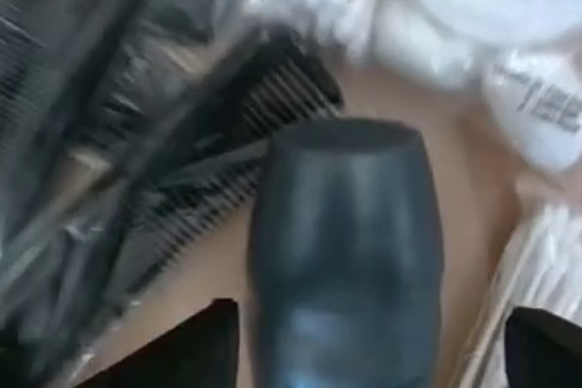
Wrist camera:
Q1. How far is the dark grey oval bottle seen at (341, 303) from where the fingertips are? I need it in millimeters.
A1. 8 mm

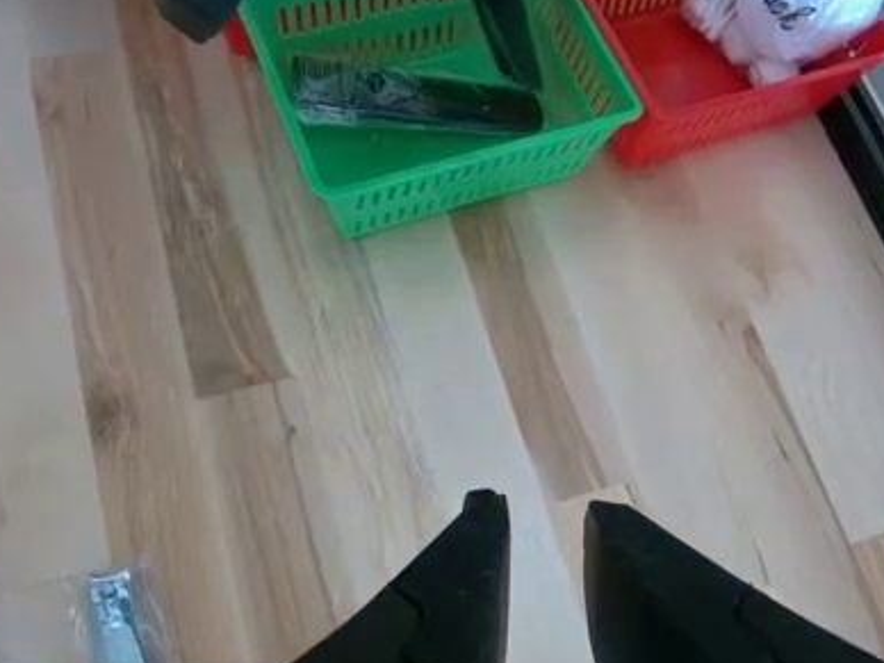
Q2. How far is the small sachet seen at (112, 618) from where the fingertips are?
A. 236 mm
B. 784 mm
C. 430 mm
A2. A

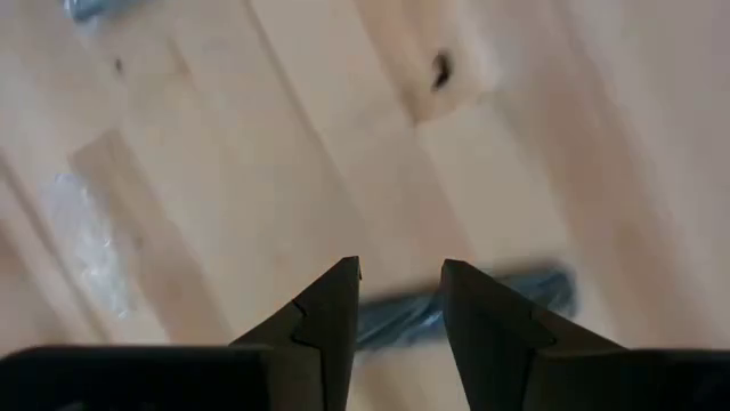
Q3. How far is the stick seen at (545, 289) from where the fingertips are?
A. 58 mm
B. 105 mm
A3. B

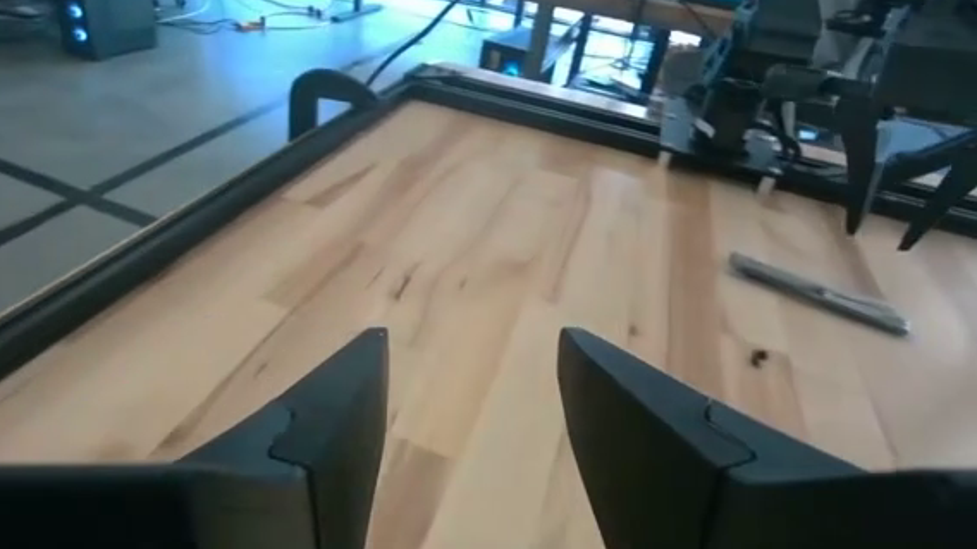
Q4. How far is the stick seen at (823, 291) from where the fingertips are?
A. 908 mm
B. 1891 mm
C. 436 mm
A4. C

